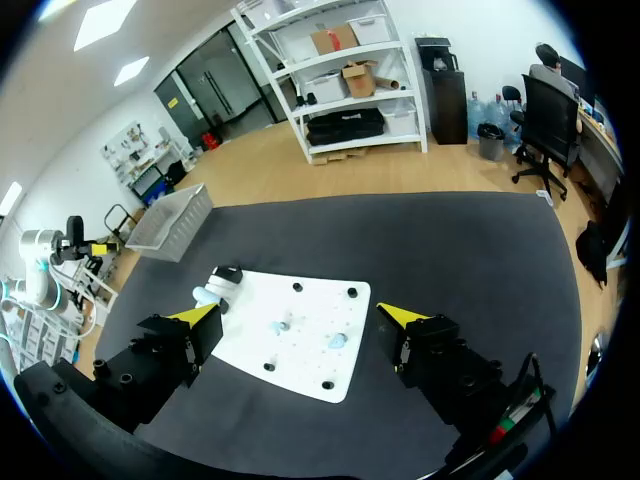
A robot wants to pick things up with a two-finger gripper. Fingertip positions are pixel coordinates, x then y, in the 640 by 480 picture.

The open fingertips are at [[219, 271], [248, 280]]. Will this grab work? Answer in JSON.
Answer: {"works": true}

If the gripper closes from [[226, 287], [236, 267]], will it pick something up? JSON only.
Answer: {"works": true}

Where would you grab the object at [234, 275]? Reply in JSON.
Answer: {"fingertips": [[214, 280], [251, 273]]}

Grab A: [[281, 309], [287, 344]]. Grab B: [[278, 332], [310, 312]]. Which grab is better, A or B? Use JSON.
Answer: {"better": "A", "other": "slips"}

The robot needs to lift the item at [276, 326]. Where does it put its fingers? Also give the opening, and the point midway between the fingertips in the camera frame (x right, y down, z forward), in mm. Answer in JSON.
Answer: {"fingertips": [[276, 344], [282, 311]], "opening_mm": 49, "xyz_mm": [-37, 128, 267]}

